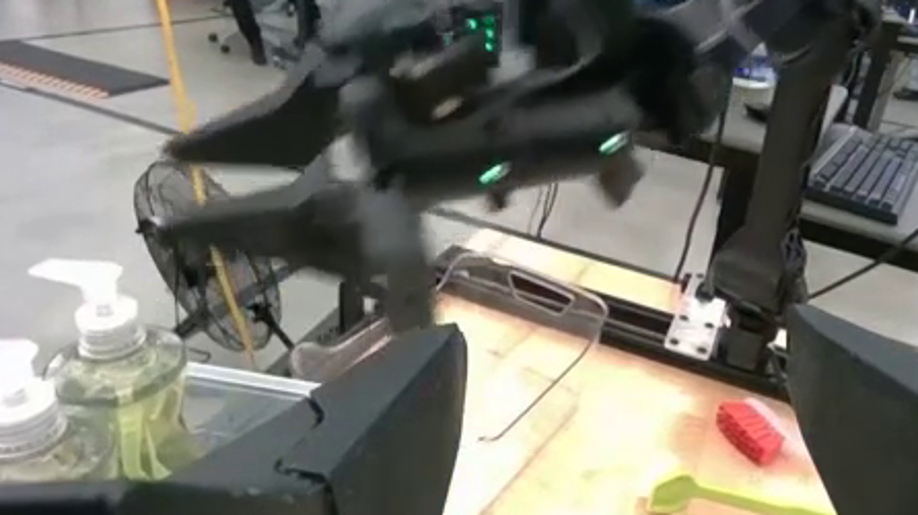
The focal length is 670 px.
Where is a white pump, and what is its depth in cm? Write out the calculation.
Location: (110, 328)
Edge pixels: (69, 260), (128, 352)
Apparent size = √((128 - 69)² + (352 - 260)²) = 109 px
True size ≈ 5.4 cm
Distance = focal length × true size / apparent size = 670 × 5.4 / 109 = 33.2 cm
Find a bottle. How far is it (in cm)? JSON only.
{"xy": [38, 445], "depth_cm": 27.4}
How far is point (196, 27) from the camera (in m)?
5.112
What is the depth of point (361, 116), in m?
0.267
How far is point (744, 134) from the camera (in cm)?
108.6
